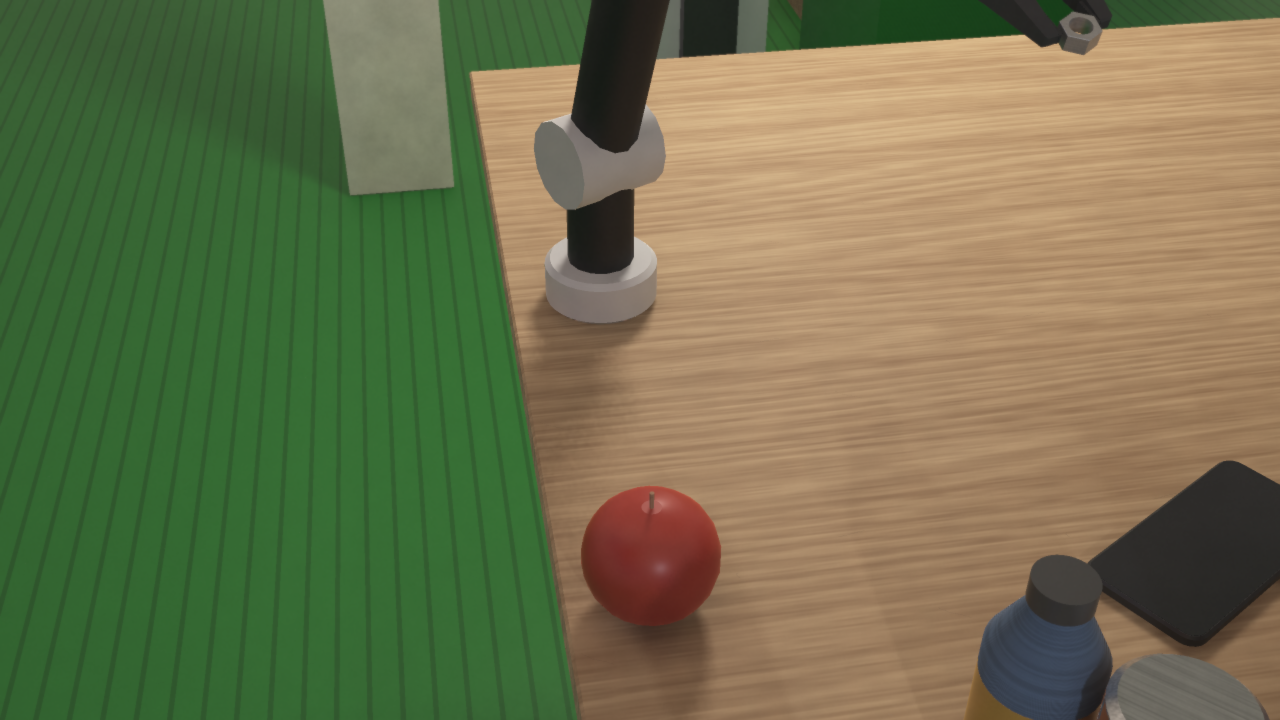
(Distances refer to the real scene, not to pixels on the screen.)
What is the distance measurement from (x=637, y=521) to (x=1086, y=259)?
1.712 ft

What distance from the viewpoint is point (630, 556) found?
711 millimetres

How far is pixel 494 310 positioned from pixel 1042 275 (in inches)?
53.30

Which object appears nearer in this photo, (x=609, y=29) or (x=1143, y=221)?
(x=609, y=29)

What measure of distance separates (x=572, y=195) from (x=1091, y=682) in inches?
19.36

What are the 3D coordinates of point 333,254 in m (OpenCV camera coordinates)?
(-0.549, -0.189, 2.421)

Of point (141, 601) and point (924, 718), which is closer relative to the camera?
point (924, 718)

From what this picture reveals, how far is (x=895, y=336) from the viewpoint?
0.98 metres

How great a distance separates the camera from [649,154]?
36.84 inches

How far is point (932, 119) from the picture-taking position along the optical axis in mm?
1263

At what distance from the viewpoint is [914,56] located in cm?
137.9

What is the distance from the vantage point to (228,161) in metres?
2.70

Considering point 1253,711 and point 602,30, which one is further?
point 602,30

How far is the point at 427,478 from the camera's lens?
6.350 ft

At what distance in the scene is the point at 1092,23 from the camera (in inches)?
22.87

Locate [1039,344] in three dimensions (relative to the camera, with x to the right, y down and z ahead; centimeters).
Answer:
(28.7, -1.1, 97.3)

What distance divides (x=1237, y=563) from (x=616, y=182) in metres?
0.46
